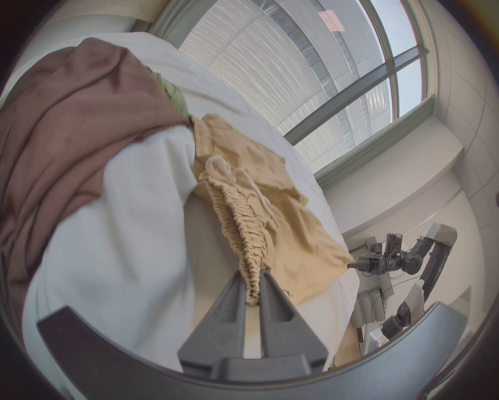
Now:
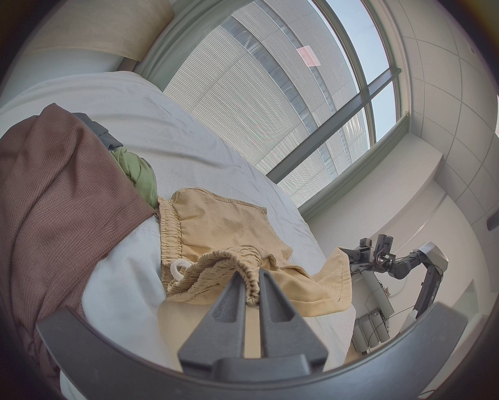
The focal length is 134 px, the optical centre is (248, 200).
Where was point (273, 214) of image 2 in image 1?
[291, 168]
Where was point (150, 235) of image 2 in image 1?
[185, 134]
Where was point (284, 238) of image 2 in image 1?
[300, 190]
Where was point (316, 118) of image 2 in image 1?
[338, 86]
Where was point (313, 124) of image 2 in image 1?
[334, 92]
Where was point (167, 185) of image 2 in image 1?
[195, 113]
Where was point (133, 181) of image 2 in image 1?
[168, 96]
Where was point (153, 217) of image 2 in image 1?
[187, 127]
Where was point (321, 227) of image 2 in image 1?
[333, 197]
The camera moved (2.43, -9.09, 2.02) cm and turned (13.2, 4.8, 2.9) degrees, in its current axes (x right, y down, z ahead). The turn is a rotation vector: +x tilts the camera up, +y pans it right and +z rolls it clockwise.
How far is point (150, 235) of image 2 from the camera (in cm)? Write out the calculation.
Match in image 1: (185, 134)
Lens distortion: too large to triangulate
Depth ≈ 14.5 cm
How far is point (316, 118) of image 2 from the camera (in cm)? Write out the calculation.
Match in image 1: (338, 86)
Lens distortion: too large to triangulate
Depth ≈ 121.4 cm
